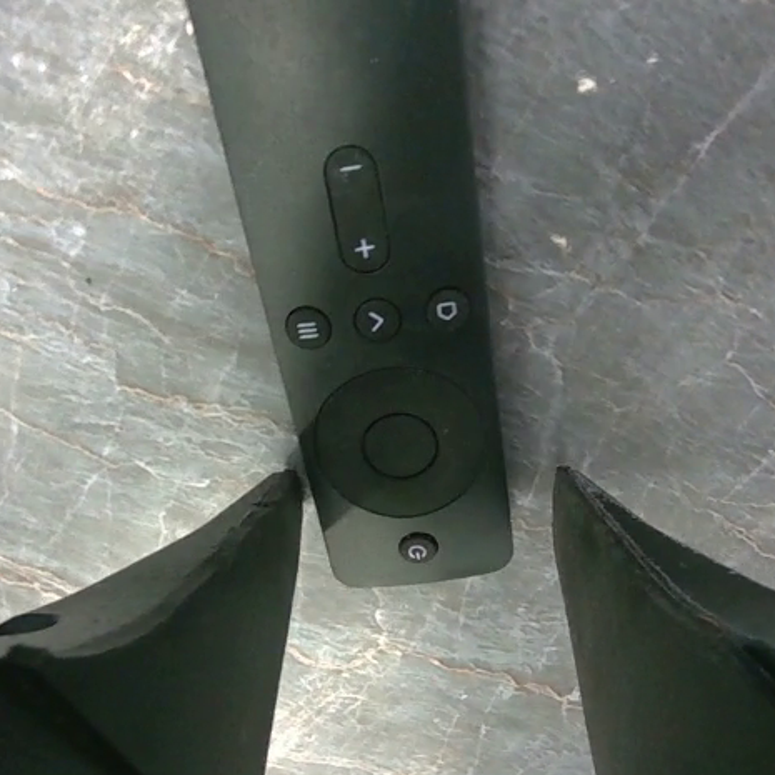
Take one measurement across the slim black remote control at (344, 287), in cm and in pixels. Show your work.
Physical span ≈ 3.7 cm
Edges: (263, 295), (482, 274)
Span in the image = √((482 − 263)² + (295 − 274)²) = 220 px
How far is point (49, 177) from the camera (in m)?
0.12
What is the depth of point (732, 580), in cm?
8.8
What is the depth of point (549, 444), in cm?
15.0
